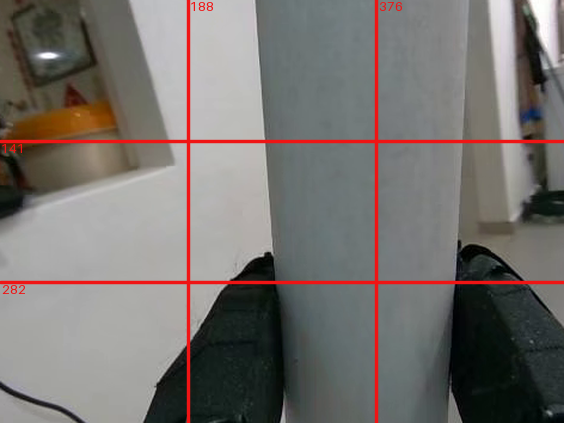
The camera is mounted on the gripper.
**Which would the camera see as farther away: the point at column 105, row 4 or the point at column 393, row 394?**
the point at column 105, row 4

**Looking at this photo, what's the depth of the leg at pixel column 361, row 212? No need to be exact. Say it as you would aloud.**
seventy-one millimetres

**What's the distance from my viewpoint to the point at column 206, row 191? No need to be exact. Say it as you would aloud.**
eight hundred forty-six millimetres

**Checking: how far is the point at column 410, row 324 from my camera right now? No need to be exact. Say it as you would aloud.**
seventy-six millimetres

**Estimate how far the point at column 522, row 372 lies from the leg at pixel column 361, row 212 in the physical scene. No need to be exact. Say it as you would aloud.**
thirty millimetres

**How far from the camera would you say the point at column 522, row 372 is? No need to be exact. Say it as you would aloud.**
sixty millimetres

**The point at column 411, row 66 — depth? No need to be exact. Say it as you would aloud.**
sixty-eight millimetres

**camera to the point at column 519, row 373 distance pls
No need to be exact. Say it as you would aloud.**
sixty-one millimetres

